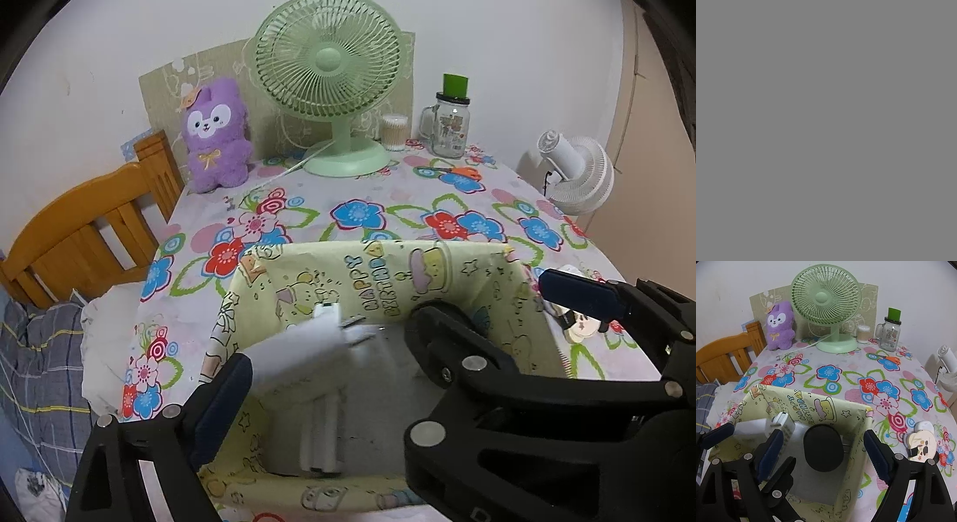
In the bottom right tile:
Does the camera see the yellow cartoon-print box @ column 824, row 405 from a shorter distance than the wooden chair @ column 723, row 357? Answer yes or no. yes
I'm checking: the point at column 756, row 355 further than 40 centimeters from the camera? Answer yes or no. yes
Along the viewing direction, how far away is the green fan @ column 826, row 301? about 27.6 centimeters
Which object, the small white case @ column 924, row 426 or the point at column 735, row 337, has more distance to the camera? the point at column 735, row 337
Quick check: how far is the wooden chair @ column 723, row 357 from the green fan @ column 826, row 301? about 70.5 centimeters
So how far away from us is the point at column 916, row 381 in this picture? about 32.5 centimeters
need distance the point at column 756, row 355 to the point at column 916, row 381 about 73.1 centimeters
